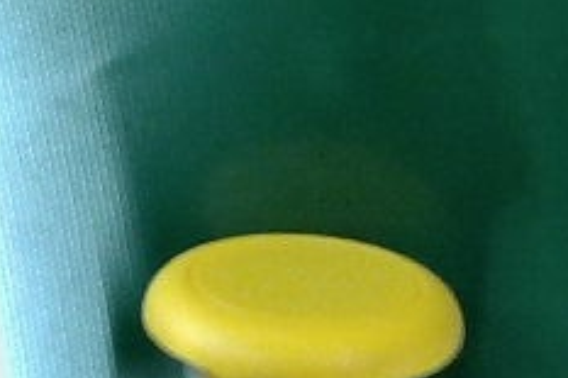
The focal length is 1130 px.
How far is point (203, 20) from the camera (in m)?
0.157
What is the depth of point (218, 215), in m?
0.160
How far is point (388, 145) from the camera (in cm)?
15.6
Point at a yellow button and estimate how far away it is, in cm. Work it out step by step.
Pixel: (305, 328)
Endpoints: (147, 326), (461, 326)
Size in the image = 461 - 147 = 314 px
Real size ≈ 4.1 cm
Depth = focal length · real size / size in the image = 1130 · 4.1 / 314 = 14.8 cm
